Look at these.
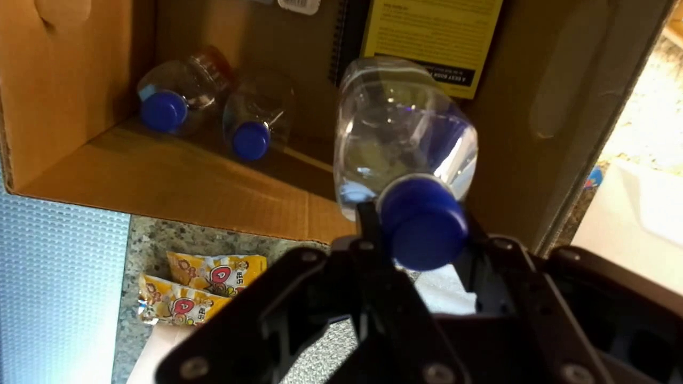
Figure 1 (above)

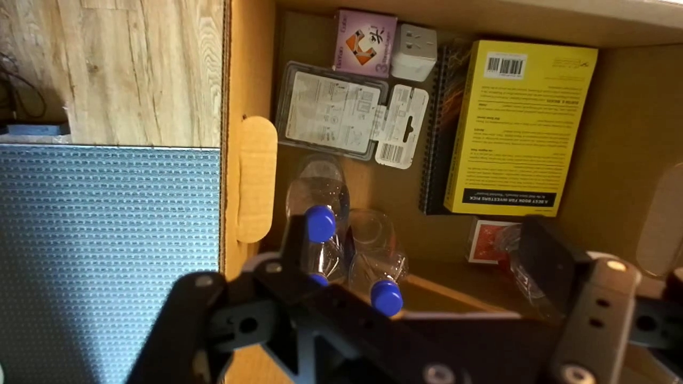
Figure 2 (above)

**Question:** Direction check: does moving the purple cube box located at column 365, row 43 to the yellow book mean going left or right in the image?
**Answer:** right

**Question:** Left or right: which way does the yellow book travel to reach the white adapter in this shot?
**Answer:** left

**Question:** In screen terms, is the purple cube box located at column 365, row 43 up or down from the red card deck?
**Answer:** up

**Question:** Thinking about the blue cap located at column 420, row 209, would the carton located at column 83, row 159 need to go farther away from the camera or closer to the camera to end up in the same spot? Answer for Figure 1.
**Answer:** closer

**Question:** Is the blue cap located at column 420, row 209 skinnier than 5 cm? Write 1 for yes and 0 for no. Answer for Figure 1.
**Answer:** 1

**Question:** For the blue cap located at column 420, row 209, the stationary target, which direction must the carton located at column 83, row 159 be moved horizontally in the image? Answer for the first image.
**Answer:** right

